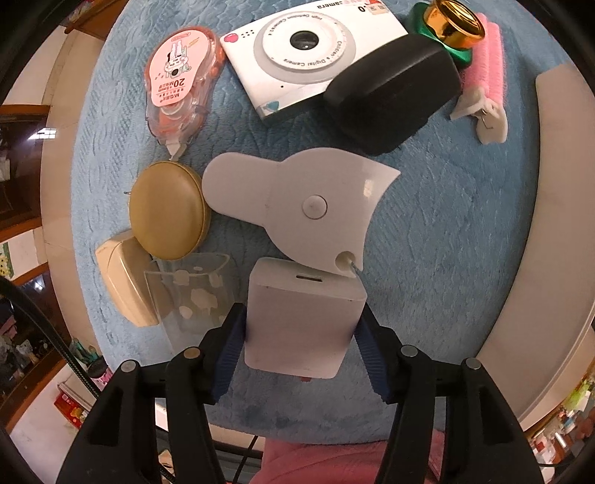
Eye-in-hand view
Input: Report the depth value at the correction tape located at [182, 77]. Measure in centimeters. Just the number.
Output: 8
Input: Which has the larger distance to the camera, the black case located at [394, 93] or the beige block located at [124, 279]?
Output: beige block
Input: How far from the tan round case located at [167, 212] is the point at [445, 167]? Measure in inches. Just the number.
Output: 6
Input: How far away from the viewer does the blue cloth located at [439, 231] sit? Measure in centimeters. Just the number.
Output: 11
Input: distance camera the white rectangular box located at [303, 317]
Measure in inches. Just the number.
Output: 4
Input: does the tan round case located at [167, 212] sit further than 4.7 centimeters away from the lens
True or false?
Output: true
